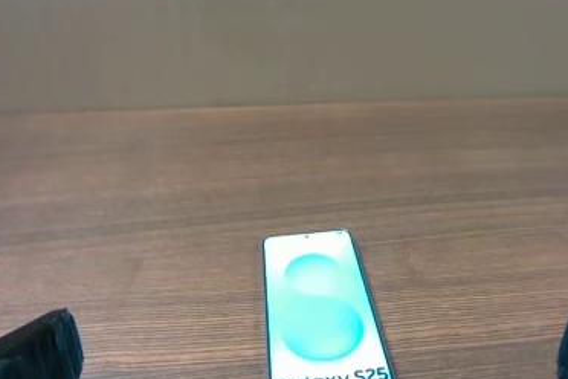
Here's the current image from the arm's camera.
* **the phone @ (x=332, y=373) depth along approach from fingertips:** 127 mm
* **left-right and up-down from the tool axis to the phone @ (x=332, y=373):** 3 mm right / 158 mm down
